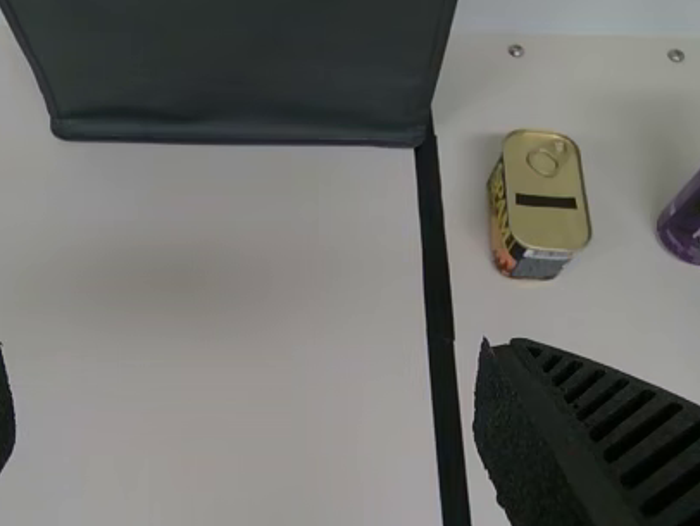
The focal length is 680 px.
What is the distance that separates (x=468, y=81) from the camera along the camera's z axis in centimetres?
60.2

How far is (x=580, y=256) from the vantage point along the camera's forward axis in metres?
0.52

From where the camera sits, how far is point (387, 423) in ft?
1.46

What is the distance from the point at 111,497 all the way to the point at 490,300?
29.2 cm

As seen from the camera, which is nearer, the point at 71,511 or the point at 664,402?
the point at 664,402

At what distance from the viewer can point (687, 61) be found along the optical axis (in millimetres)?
638

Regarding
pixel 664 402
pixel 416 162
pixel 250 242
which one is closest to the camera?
pixel 664 402

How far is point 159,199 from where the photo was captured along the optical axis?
1.690 ft

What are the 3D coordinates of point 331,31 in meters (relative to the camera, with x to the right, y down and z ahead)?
(-0.013, -0.153, 0.463)

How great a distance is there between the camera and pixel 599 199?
21.76 inches

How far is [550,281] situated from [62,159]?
0.39 metres

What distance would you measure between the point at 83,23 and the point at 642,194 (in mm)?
434

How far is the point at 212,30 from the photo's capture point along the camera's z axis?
1.500 ft

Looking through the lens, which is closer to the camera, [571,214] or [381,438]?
[381,438]

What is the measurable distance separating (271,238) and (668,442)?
1.430 ft

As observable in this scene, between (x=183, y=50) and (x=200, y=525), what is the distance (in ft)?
1.04

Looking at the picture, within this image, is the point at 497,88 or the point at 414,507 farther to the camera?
the point at 497,88

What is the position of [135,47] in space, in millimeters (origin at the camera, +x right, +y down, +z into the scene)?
(-148, -148, 465)

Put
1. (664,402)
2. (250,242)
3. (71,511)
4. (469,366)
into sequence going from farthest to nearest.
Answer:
(250,242), (469,366), (71,511), (664,402)

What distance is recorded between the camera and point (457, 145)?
1.857ft

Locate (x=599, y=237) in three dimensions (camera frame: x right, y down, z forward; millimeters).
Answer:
(188, -19, 534)

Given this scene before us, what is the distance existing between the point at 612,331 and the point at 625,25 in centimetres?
30.2

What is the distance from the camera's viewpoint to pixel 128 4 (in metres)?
0.43
